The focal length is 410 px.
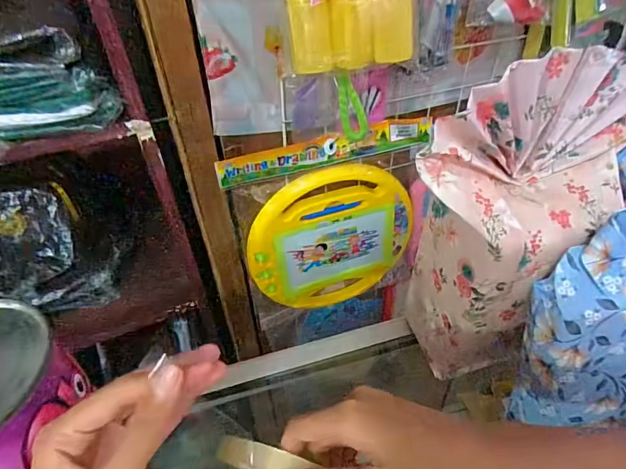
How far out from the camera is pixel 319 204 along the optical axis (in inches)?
24.70

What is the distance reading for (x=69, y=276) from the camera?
2.172 feet

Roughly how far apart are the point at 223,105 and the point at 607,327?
444mm

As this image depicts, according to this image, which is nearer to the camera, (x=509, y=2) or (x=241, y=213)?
(x=509, y=2)

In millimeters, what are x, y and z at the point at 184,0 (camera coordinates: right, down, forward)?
(-128, -235, 421)

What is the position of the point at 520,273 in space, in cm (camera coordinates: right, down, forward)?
(15.5, 2.9, 30.3)

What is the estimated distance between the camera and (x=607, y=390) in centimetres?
32.5

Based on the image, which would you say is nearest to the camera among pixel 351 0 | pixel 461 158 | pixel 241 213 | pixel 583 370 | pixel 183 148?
pixel 461 158

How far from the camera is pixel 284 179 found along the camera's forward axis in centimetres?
59.4

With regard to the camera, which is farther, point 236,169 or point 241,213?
point 241,213

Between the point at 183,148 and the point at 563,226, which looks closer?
the point at 563,226

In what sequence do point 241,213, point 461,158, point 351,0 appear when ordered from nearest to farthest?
1. point 461,158
2. point 351,0
3. point 241,213

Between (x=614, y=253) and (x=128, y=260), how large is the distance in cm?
68.5

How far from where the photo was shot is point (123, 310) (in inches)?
28.08

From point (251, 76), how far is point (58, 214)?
390mm

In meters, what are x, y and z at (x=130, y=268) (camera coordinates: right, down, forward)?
(-0.311, 0.058, 0.722)

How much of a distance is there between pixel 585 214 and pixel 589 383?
0.135 meters

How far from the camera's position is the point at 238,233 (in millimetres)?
631

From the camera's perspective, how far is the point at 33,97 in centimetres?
43.1

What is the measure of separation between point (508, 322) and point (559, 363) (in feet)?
0.176

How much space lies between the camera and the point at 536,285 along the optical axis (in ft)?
1.040

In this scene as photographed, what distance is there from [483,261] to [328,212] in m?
0.355

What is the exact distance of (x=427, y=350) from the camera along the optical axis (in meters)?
0.427
